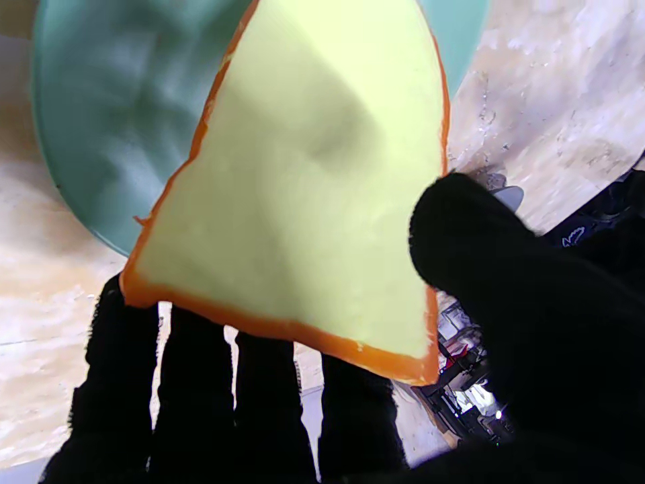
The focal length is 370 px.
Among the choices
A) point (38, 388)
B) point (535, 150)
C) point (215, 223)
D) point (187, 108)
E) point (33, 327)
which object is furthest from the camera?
point (535, 150)

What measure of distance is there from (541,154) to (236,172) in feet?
1.283

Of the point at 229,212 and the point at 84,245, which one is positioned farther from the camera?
the point at 84,245

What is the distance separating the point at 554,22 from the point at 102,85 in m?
0.256

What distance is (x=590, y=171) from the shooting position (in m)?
0.559

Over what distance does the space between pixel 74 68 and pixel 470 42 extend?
0.158m

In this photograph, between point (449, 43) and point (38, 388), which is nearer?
point (449, 43)

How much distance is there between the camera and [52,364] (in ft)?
0.711

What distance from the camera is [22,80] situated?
9.9 centimetres

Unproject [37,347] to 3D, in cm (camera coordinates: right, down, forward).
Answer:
(-16.5, 6.1, 19.5)

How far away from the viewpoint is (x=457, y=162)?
12.14 inches

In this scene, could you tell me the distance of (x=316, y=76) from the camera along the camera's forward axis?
0.373 feet

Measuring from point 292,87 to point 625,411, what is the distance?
10.2cm

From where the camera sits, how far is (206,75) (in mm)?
125

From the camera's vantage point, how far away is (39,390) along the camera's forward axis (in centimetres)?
23.0

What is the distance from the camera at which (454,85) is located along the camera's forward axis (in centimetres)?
18.5

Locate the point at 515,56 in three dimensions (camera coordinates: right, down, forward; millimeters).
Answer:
(118, -114, 238)

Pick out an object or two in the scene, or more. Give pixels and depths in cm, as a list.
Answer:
- green plate (91,135): 10.7 cm
- bread slice (299,187): 10.5 cm
